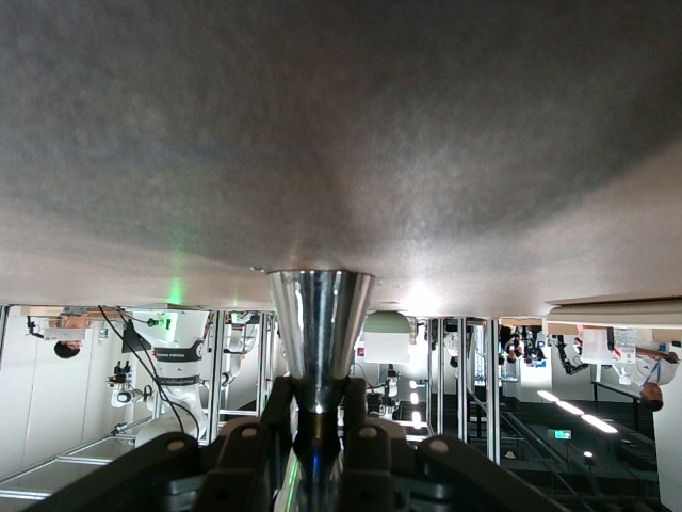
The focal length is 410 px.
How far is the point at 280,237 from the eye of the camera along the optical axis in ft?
0.286

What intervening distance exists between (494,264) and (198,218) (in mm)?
81

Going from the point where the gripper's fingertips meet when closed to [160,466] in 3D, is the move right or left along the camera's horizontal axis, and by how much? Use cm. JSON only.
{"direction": "left", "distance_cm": 3.5}

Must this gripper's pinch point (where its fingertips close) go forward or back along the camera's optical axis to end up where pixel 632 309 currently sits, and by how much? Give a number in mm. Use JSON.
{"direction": "forward", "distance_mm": 90}

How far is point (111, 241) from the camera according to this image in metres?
0.095

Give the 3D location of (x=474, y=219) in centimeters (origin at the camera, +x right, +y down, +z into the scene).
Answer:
(2.2, -0.7, 6.9)

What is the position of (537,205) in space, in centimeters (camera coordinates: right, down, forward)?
(2.9, -0.8, 6.2)

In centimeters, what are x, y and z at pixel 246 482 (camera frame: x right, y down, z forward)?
(-2.1, 4.8, 8.9)

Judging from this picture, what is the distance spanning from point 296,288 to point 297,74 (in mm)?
99

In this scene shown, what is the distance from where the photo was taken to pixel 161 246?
0.101m

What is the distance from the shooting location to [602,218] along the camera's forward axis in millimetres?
70

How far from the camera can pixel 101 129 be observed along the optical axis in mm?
41

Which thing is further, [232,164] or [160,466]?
[160,466]

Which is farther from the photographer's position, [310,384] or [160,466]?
[310,384]

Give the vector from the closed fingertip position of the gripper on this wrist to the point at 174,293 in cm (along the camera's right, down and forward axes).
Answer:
(-12.6, -3.5, 16.7)

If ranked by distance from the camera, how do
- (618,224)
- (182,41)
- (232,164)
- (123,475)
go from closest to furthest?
1. (182,41)
2. (232,164)
3. (618,224)
4. (123,475)

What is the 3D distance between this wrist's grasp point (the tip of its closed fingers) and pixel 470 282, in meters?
0.081

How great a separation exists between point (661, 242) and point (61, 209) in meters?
0.122

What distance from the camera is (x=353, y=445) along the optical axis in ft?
0.365

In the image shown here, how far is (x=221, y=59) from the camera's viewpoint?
3.1cm

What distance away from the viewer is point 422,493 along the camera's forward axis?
4.21 inches

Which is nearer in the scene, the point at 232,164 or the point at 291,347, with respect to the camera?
the point at 232,164

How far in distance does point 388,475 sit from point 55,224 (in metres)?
0.087

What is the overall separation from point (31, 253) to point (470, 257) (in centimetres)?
12.3

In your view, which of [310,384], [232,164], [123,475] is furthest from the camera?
[310,384]

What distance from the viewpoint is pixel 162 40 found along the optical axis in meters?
0.029

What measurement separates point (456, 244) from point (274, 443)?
0.078 m
